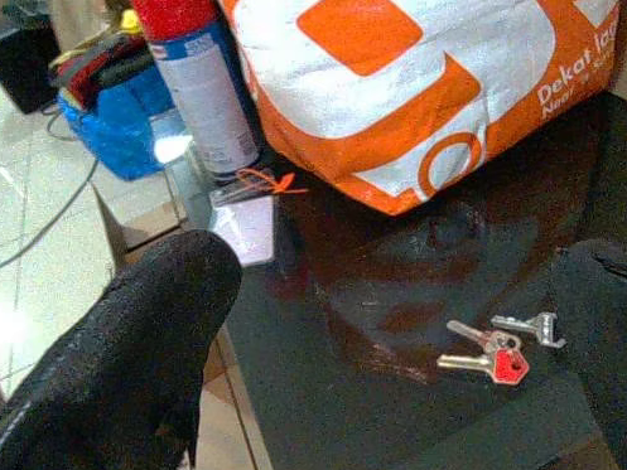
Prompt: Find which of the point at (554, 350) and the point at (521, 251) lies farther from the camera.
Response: point at (521, 251)

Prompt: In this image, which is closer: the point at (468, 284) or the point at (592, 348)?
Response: point at (592, 348)

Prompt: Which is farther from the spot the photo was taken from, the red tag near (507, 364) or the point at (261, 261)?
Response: point at (261, 261)

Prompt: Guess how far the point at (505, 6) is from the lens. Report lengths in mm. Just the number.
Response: 322

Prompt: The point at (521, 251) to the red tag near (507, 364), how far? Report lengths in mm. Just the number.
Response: 93

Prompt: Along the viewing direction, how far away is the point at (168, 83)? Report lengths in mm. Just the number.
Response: 434

